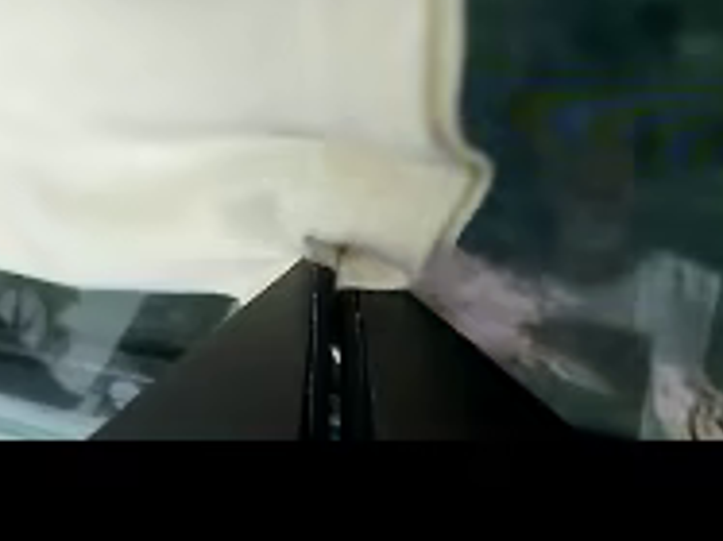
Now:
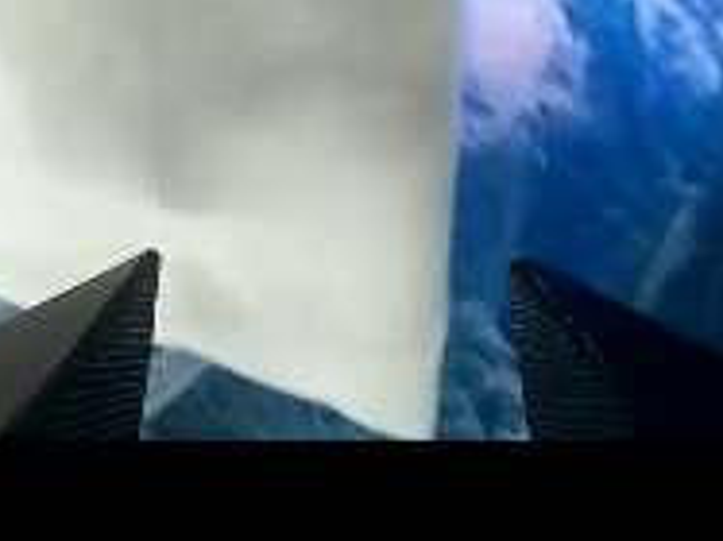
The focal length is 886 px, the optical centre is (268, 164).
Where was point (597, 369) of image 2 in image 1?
on the gripper
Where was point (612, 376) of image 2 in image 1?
on the gripper
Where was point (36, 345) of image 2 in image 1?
on the gripper
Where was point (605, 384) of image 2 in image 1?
on the gripper
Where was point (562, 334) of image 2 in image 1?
on the gripper
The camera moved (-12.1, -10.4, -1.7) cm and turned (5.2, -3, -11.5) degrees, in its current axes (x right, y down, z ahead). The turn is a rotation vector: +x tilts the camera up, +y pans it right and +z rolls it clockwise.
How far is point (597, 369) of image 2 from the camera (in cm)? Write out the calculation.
In image 1: it moves with the camera, so can't triangulate
Estimated depth ≈ 13.9 cm
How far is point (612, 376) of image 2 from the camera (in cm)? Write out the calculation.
In image 1: it moves with the camera, so can't triangulate
Estimated depth ≈ 13.4 cm
